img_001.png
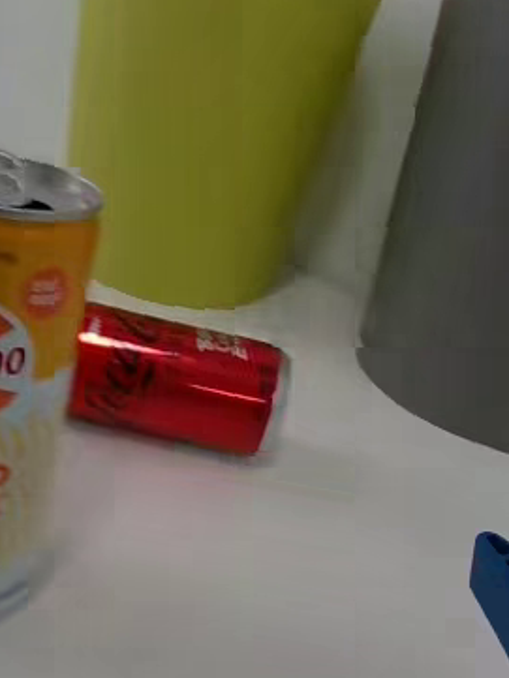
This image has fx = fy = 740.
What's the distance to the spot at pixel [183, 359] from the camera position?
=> Around 0.314 metres
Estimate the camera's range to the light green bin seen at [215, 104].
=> Around 0.427 metres
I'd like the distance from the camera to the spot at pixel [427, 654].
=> Around 0.262 metres
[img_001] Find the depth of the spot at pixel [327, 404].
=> Around 0.418 metres
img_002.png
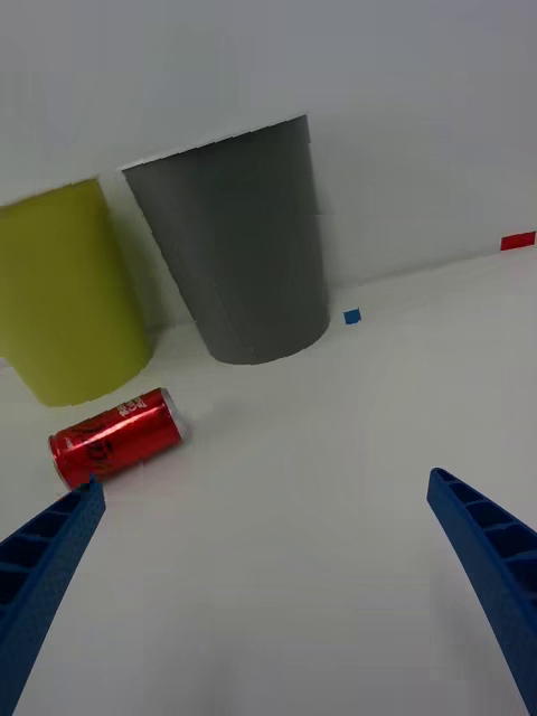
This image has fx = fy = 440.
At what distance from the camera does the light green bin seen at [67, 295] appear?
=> Around 0.459 metres
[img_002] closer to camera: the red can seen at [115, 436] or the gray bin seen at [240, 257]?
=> The red can
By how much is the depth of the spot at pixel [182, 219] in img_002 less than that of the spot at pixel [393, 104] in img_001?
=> 0.144 metres
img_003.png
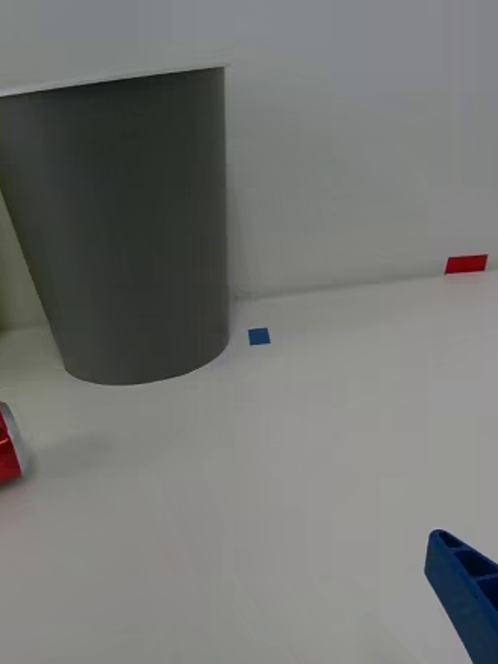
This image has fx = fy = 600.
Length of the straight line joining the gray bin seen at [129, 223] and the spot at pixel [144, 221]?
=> Around 0.011 metres
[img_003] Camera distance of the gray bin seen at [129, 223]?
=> Around 0.428 metres
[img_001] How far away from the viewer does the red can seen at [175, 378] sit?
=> Around 0.312 metres
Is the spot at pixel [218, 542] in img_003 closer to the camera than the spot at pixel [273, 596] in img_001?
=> No
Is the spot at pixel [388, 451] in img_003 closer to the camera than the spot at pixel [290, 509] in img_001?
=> No
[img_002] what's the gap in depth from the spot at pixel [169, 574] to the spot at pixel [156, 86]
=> Around 0.219 metres
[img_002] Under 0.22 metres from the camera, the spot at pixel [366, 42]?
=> No
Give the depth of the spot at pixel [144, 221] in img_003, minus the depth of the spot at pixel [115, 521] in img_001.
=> 0.152 metres
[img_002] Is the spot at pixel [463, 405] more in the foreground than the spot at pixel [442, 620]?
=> No
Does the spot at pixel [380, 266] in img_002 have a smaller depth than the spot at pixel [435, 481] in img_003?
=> No
